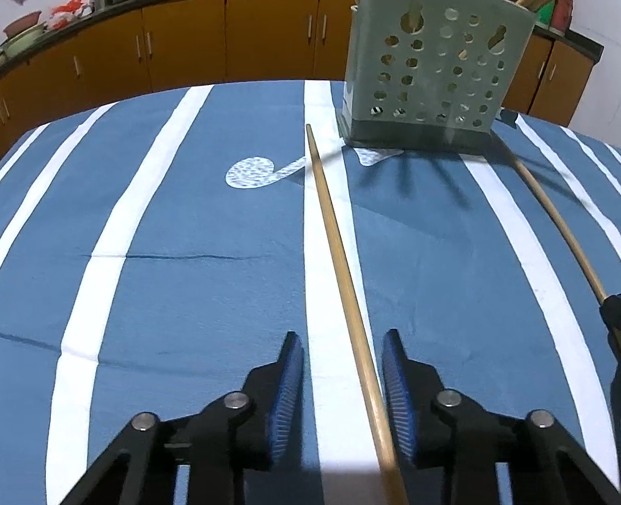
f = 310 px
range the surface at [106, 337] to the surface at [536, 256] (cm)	26
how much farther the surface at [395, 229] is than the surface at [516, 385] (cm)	6
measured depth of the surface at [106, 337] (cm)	13
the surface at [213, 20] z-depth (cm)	99
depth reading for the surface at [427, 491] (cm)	9
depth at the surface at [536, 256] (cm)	17
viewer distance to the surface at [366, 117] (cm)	22
